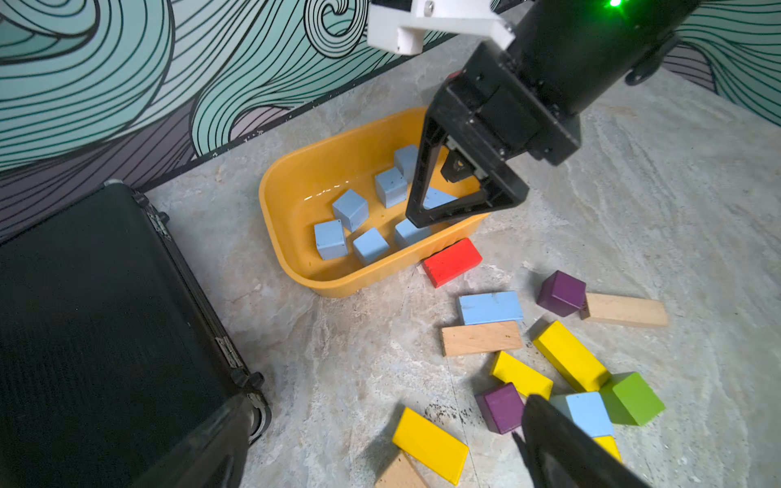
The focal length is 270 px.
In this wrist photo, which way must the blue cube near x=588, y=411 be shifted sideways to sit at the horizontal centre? left
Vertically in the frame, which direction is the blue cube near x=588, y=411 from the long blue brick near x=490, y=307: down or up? down
